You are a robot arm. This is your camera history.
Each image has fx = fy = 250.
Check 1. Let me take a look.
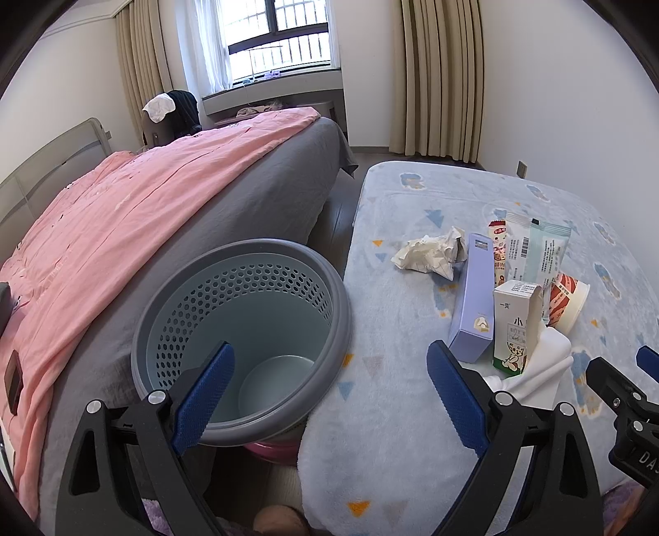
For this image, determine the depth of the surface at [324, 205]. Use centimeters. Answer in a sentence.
In this image, the depth of the surface at [324, 205] is roughly 137.0 cm.
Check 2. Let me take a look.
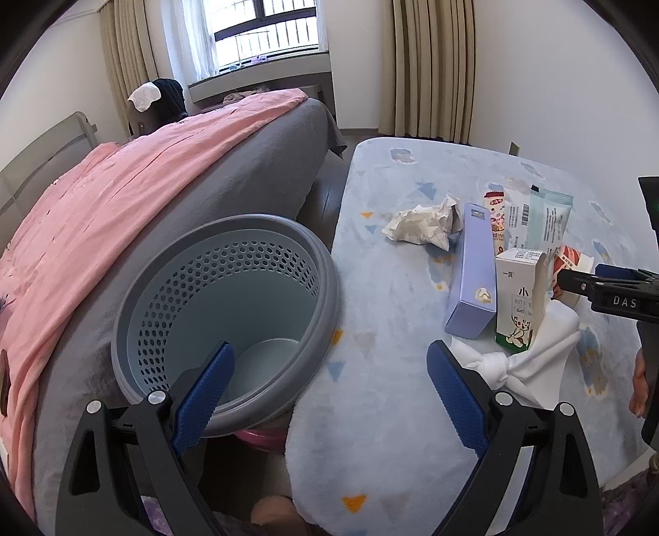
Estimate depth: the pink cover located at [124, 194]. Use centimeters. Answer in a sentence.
Looking through the camera, the pink cover located at [124, 194] is about 32.3 cm away.
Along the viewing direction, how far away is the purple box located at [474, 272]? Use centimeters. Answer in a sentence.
The range from the camera to the purple box located at [474, 272] is 18.2 cm.
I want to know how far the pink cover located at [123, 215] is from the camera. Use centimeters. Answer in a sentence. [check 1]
Relative to the camera, the pink cover located at [123, 215] sits at a depth of 35.3 cm.
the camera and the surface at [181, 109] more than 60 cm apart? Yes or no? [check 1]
yes
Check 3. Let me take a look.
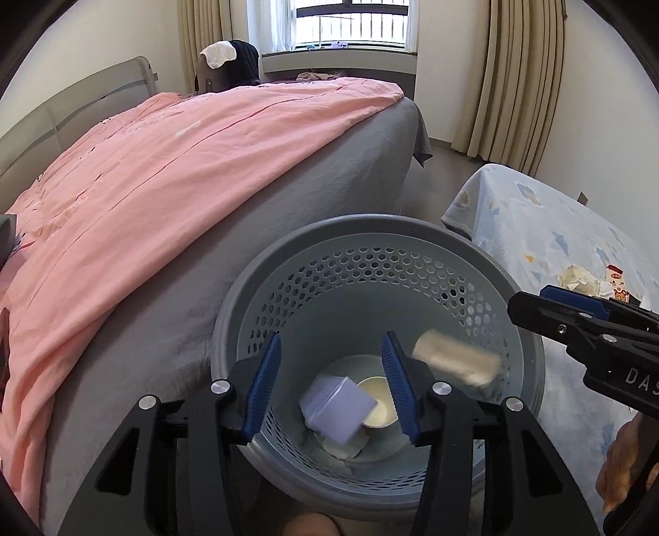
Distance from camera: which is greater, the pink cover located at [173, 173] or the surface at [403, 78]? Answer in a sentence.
Of the pink cover located at [173, 173] and the surface at [403, 78], the more distant from the viewpoint is the surface at [403, 78].
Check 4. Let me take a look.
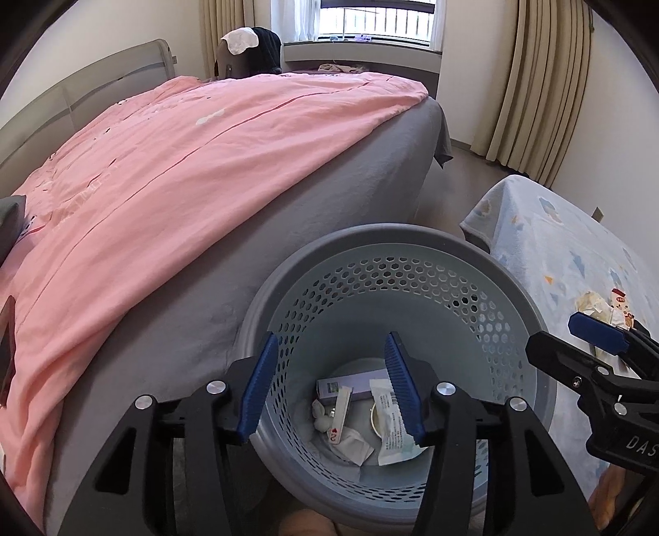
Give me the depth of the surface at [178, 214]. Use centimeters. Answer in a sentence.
The z-distance from the camera to the surface at [178, 214] is 18.8 cm.
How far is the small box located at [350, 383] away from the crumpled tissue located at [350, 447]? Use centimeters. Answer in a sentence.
The straight-line distance between the small box located at [350, 383] and the crumpled tissue located at [350, 447] is 9.8 cm.
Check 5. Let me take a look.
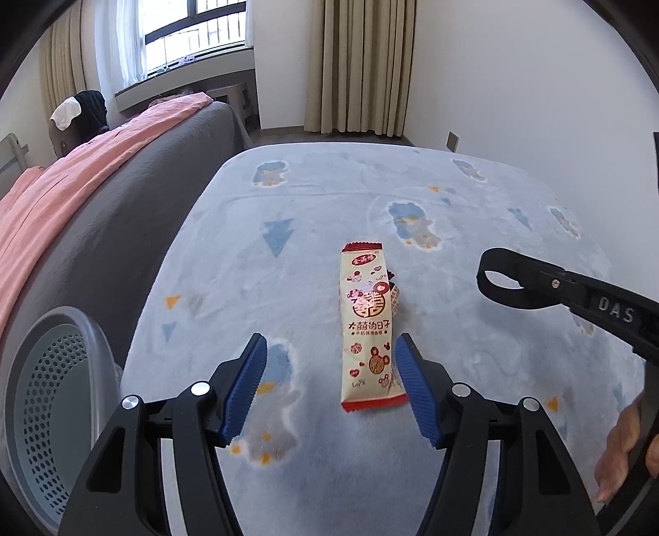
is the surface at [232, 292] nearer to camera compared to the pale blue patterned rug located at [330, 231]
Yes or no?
yes
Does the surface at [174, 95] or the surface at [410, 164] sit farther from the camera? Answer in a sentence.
Comparing how far the surface at [174, 95] and the surface at [410, 164] are from the camera, the farther is the surface at [174, 95].
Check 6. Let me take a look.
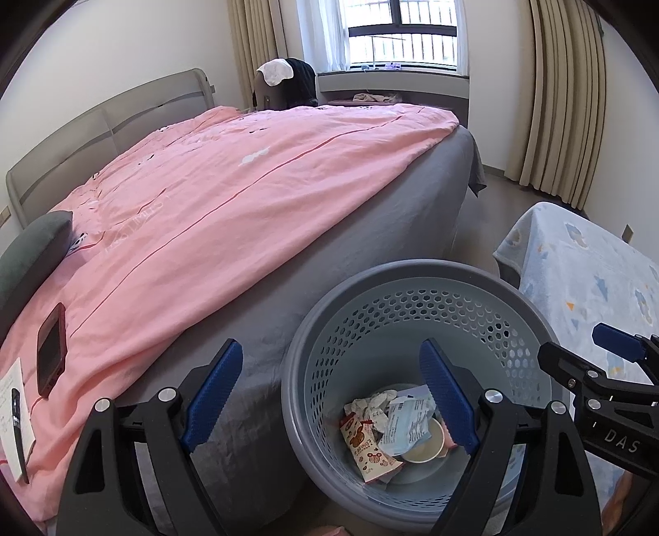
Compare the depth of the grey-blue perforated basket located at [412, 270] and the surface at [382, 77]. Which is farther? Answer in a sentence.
Ranking the grey-blue perforated basket located at [412, 270] and the surface at [382, 77] by depth, the farther comes out as the surface at [382, 77].
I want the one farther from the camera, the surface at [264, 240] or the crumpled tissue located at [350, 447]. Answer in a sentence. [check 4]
Between the crumpled tissue located at [350, 447] and the surface at [264, 240], the one that lies farther from the camera is the crumpled tissue located at [350, 447].
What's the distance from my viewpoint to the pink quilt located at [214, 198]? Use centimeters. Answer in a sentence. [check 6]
The depth of the pink quilt located at [214, 198] is 30.5 cm.
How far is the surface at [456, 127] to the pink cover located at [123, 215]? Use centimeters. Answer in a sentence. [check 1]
The vector from the surface at [456, 127] to the pink cover located at [123, 215] has a length of 198.0 cm.
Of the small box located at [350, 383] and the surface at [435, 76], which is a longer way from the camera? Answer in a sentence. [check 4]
As for the small box located at [350, 383] and the surface at [435, 76], the farther away is the surface at [435, 76].
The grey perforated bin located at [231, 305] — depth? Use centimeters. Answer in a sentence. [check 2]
The range from the camera to the grey perforated bin located at [231, 305] is 39.0 cm.
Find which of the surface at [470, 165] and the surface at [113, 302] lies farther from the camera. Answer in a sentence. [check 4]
Between the surface at [113, 302] and the surface at [470, 165], the one that lies farther from the camera is the surface at [470, 165].
